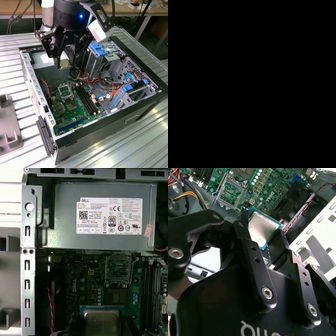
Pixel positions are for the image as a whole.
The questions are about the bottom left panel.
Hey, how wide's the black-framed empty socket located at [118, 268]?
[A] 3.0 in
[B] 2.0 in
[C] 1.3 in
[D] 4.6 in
[B]
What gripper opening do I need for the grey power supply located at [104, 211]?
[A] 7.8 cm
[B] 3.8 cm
[A]
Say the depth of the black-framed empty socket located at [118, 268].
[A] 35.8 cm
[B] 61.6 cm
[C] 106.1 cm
[A]
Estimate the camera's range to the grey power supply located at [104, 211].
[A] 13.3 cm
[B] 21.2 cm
[B]
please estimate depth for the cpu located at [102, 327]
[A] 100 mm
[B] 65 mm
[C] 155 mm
[C]
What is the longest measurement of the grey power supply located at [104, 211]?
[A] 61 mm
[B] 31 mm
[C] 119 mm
[C]
